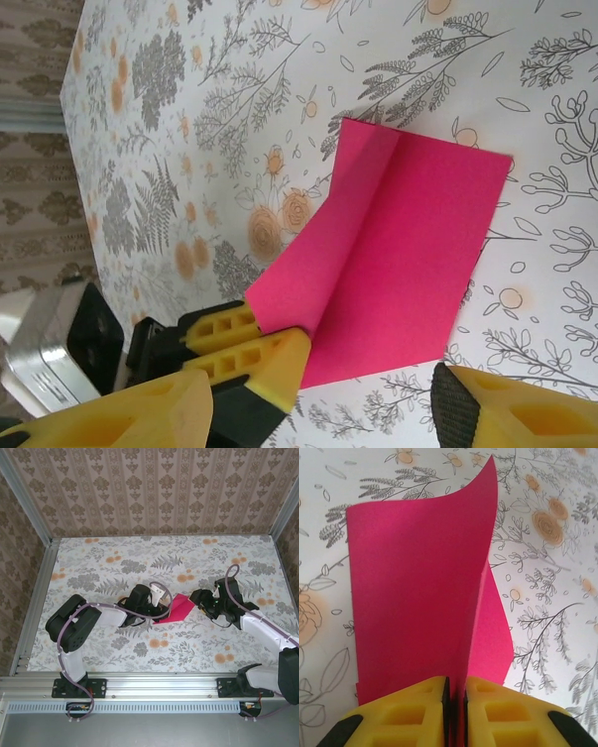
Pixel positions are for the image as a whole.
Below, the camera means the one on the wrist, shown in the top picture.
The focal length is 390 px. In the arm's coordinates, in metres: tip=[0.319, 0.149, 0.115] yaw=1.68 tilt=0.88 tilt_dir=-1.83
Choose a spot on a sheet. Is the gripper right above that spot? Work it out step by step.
Sheet: pixel (405, 249)
Where the gripper would land: (504, 294)
Gap right in the picture ≈ -0.044 m
Gap up in the picture ≈ 0.015 m
Picture right, in the arm's axes = (cos(yaw), sin(yaw)) = (cos(1.68), sin(1.68)) = (-0.109, 0.994)
Picture up, in the arm's axes = (-sin(yaw), cos(yaw)) = (-0.994, -0.109)
Move = gap right × picture right + gap up × picture up = -0.044 × (-0.109, 0.994) + 0.015 × (-0.994, -0.109) = (-0.010, -0.045) m
Target = tip + move = (0.319, 0.149) + (-0.010, -0.045) = (0.309, 0.104) m
Distance to move = √((-0.010)² + (-0.045)²) = 0.046 m
Lined up (within 0.02 m)? 0.046 ≥ 0.02, so no
